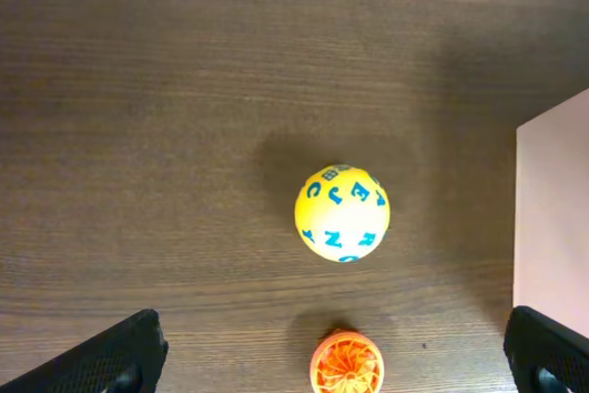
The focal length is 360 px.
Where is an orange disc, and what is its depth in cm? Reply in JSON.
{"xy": [346, 368], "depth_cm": 24.7}
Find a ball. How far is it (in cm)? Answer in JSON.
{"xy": [343, 213], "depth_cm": 22.5}
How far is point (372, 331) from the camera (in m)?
0.280
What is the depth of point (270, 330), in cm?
27.2
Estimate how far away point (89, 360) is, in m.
0.068
